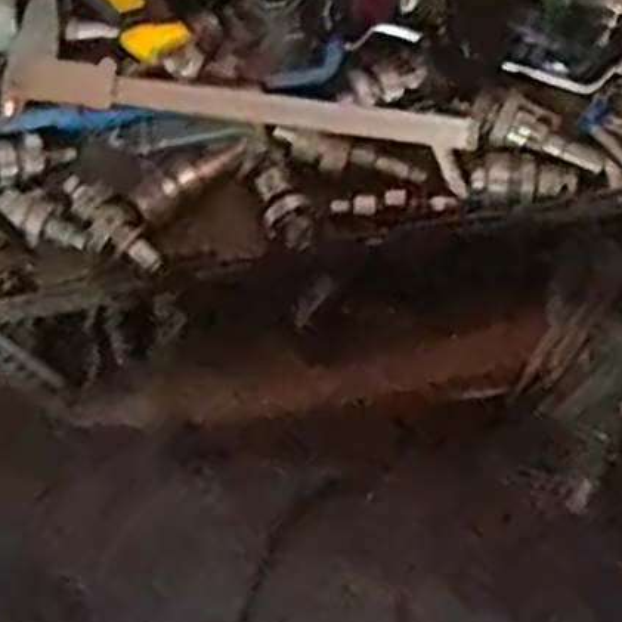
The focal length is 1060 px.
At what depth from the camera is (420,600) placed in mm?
375

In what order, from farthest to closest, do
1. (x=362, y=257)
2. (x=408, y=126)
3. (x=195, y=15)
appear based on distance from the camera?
(x=362, y=257) → (x=195, y=15) → (x=408, y=126)

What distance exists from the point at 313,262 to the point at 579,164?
249 mm

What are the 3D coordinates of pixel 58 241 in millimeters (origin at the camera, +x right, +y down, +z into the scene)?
(-145, -40, 615)

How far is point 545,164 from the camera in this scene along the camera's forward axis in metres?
0.62

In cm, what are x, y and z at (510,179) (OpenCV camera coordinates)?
(11.6, -7.7, 61.0)

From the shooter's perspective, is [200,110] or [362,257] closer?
[200,110]

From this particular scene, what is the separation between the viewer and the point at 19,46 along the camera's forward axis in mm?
654

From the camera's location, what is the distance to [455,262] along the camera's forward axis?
2.710 feet

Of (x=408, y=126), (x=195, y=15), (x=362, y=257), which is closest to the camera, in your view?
(x=408, y=126)

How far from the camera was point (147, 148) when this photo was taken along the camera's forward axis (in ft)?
2.14

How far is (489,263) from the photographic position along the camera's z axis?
82.9 centimetres

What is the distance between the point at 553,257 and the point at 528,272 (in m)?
0.02

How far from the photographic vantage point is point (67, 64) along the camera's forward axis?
0.65 meters

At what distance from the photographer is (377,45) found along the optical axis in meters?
0.66

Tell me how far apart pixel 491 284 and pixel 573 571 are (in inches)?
17.74

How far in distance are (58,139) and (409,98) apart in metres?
0.21

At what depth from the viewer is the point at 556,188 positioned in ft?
1.99

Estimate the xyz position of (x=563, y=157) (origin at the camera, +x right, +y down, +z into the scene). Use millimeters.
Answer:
(150, -91, 618)

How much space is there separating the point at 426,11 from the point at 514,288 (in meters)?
0.26

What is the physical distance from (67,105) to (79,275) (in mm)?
102

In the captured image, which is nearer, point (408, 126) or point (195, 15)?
point (408, 126)
